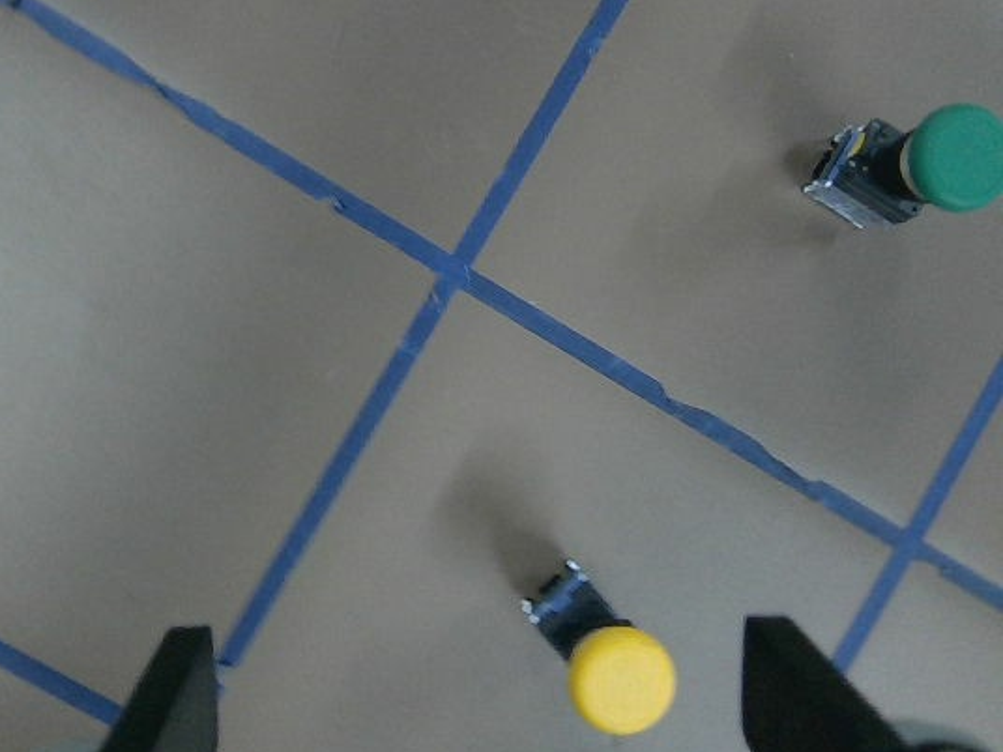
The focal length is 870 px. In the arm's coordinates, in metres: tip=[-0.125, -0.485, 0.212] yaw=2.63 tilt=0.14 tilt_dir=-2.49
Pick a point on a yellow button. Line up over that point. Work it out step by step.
Yellow button: pixel (622, 672)
Spot straight below the gripper: (411, 467)
Gap right in the picture ≈ 0.070 m
Gap up in the picture ≈ -0.065 m
Picture right, in the arm's axes = (cos(yaw), sin(yaw)) = (cos(2.63), sin(2.63)) = (-0.872, 0.490)
Picture up, in the arm's axes = (-sin(yaw), cos(yaw)) = (-0.490, -0.872)
Move = gap right × picture right + gap up × picture up = 0.070 × (-0.872, 0.490) + (-0.065) × (-0.490, -0.872) = (-0.029, 0.091) m
New position = tip + move = (-0.125, -0.485) + (-0.029, 0.091) = (-0.154, -0.394) m
Length of the move = √((-0.029)² + 0.091²) = 0.096 m
Lined up before moving (within 0.02 m)? 0.096 ≥ 0.02, so no
